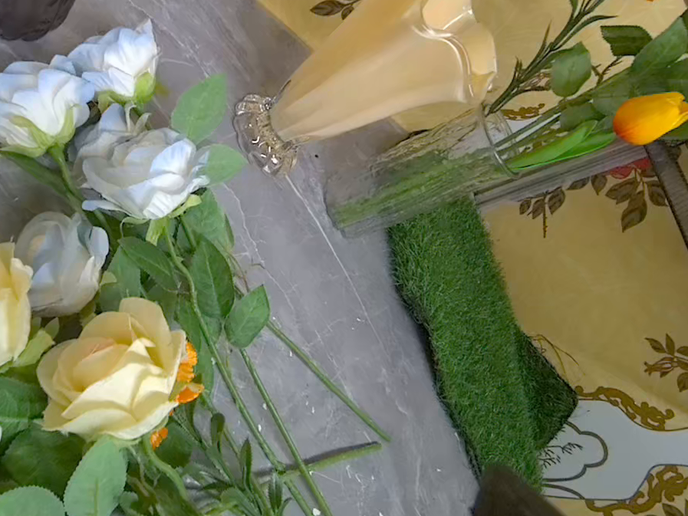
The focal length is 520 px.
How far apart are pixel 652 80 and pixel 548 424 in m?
0.544

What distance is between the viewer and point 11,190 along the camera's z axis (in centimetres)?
31.4

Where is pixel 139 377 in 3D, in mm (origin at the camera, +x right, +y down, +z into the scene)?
(-103, 57, 250)

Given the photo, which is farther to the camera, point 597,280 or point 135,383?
point 597,280

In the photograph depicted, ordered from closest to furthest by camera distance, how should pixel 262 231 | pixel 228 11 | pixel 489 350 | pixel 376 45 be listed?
pixel 376 45 → pixel 262 231 → pixel 228 11 → pixel 489 350

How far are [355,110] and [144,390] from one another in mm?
310

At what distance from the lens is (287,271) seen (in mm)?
537

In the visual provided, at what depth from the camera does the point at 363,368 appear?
59.7 cm

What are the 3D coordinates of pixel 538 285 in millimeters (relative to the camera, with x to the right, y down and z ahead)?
(315, 37, 1006)

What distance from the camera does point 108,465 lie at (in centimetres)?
25.5

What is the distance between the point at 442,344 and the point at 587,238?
41.7 centimetres

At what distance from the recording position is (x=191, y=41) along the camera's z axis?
511mm

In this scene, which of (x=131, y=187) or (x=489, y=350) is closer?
(x=131, y=187)

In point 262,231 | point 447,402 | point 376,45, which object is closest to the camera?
point 376,45

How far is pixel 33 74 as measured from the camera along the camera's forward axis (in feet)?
0.940

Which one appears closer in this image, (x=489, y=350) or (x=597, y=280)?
(x=489, y=350)

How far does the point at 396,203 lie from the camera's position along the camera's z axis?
0.597 meters

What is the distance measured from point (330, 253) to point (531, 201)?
0.581 metres

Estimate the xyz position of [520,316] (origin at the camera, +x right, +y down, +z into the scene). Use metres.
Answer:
(0.286, 0.087, 1.007)

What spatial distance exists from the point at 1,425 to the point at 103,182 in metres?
0.150

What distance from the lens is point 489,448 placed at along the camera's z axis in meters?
0.752

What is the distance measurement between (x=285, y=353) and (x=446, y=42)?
0.288 metres

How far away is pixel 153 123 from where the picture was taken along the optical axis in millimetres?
437
